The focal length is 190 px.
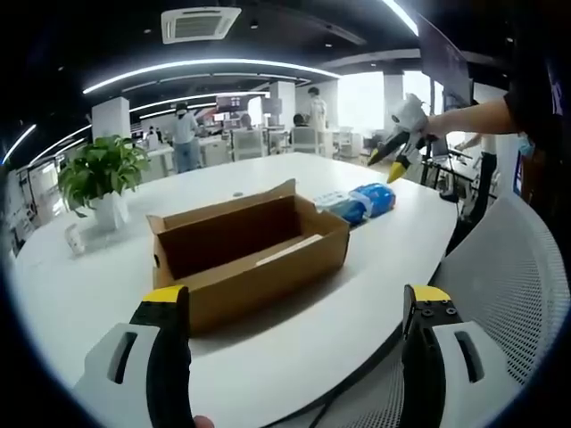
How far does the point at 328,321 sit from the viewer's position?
0.729ft

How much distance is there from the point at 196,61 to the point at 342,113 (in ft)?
14.59

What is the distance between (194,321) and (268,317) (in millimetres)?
102

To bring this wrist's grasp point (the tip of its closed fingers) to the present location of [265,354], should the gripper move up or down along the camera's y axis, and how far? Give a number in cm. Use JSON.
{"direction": "down", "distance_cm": 12.9}

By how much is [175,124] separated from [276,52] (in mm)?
3307

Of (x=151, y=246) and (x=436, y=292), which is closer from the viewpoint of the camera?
(x=436, y=292)

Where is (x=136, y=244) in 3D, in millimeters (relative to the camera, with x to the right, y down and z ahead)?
(-411, 98, 360)

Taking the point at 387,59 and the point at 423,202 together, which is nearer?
the point at 423,202

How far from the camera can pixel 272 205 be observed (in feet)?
1.23

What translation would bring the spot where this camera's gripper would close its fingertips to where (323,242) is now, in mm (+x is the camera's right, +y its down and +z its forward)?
(44, -1, 134)

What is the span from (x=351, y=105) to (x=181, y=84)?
17.151 ft

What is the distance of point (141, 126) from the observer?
4375mm

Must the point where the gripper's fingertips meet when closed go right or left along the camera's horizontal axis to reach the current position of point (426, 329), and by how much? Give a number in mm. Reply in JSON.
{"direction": "right", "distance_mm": 60}

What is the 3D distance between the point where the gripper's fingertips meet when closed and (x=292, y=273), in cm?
12.6

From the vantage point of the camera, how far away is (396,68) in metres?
3.47

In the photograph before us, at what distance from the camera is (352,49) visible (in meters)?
3.26

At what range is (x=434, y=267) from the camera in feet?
0.94

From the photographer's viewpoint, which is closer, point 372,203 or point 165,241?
point 165,241

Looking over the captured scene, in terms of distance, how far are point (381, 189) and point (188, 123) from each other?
2.73 meters

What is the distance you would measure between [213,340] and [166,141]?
5.52 metres

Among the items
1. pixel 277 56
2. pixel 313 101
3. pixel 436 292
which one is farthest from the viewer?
pixel 277 56

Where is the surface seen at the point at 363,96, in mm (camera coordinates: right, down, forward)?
(2047, -3225, 4571)

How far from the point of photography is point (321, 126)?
336.1 cm

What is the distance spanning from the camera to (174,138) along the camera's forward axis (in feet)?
7.41

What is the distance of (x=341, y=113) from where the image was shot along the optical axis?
535.6cm

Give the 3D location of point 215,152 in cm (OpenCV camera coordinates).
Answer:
(-133.1, -94.7, 295.4)

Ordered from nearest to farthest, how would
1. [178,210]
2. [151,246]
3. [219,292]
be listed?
[219,292] < [151,246] < [178,210]
